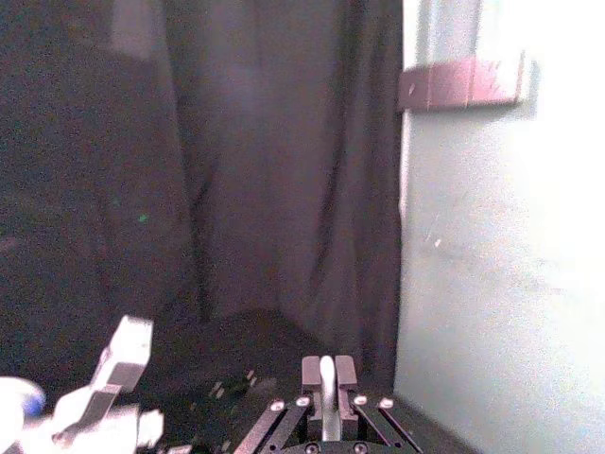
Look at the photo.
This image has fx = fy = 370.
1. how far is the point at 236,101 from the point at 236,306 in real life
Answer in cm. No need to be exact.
47 cm
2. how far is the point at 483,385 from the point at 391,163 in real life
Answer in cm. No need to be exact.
54 cm
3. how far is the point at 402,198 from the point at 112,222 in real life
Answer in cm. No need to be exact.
64 cm
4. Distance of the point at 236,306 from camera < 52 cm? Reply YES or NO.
NO
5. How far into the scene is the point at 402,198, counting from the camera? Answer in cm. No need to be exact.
91 cm
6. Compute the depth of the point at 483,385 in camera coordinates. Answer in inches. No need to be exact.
32 in
